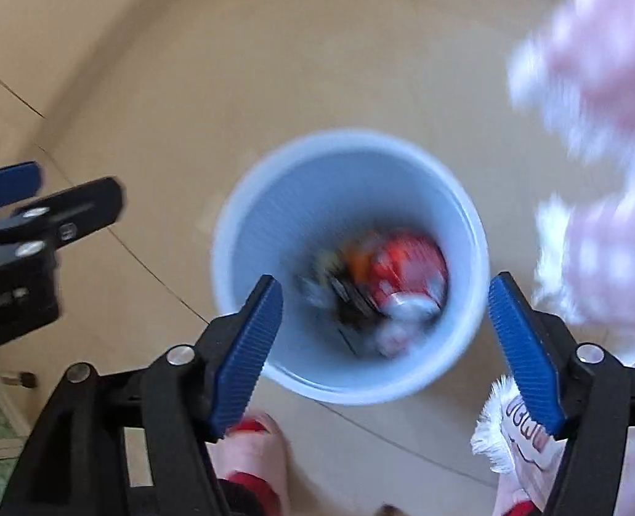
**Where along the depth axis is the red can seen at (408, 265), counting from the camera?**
about 43.0 cm

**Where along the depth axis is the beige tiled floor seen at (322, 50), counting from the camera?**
about 63.3 cm

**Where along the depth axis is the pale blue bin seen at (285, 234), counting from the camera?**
about 45.7 cm

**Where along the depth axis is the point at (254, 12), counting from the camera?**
about 69.0 cm

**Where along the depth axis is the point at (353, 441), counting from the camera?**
about 53.0 cm

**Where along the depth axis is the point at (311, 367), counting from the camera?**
about 42.9 cm

